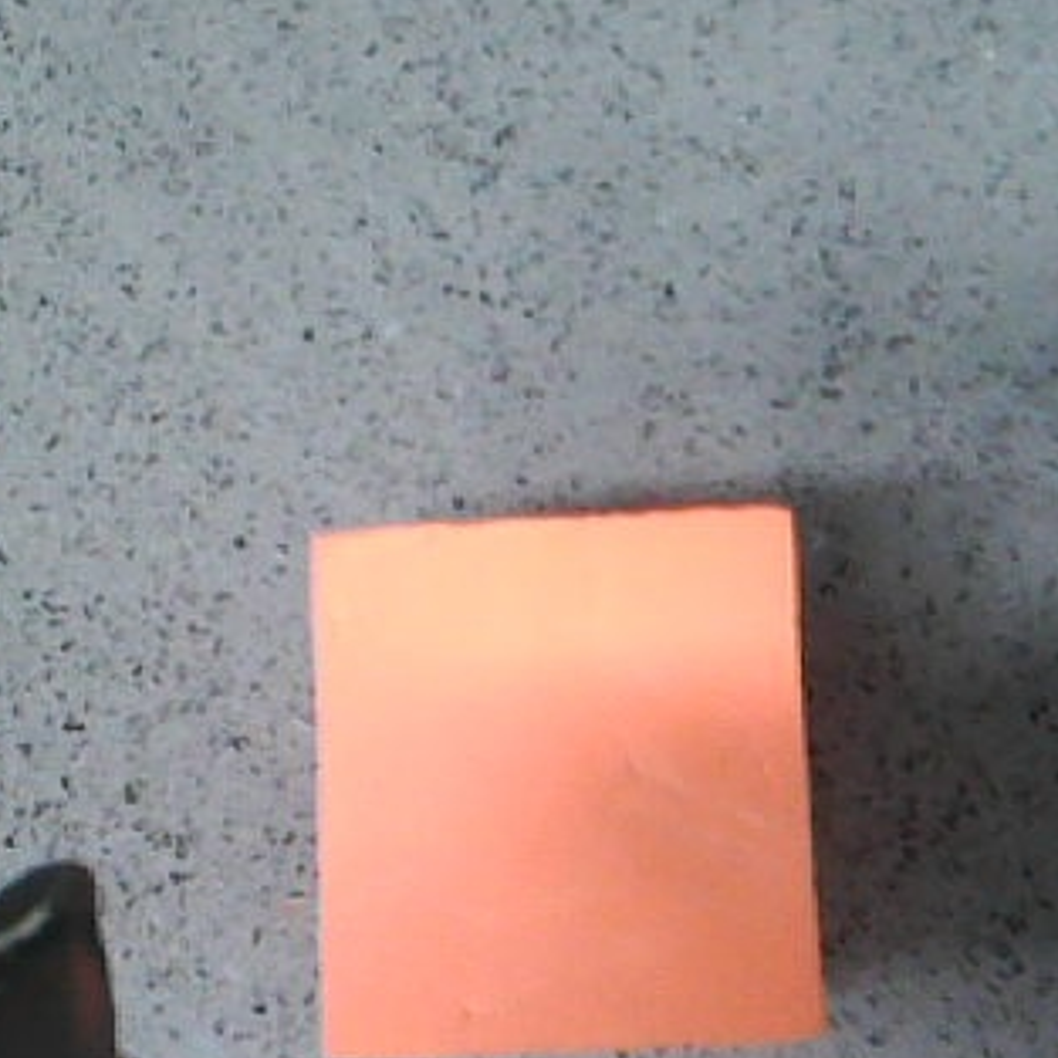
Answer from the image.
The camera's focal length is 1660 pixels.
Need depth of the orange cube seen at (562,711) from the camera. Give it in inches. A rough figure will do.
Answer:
About 8 in
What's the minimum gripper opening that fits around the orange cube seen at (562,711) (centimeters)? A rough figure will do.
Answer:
About 6 cm
